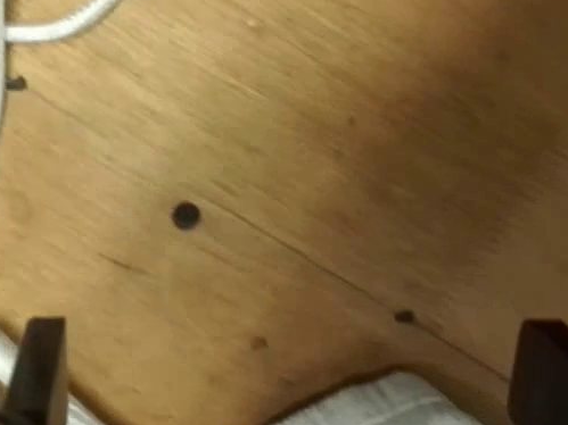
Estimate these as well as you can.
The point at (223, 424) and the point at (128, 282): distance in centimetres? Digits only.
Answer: 5.9
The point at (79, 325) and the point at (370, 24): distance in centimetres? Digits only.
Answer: 13.6
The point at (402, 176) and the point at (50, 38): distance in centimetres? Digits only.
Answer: 12.0
